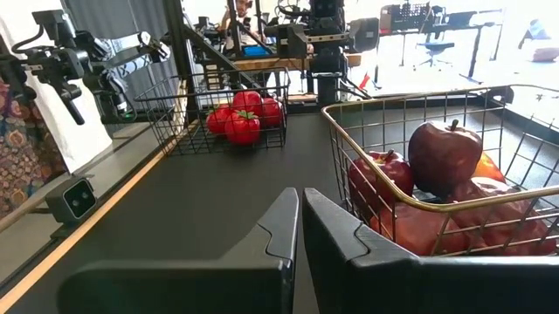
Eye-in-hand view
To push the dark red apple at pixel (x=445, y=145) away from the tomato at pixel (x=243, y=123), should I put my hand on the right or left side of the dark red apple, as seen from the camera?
left
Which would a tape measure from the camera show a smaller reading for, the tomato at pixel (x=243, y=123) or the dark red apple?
the dark red apple
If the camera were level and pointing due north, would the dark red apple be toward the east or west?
east
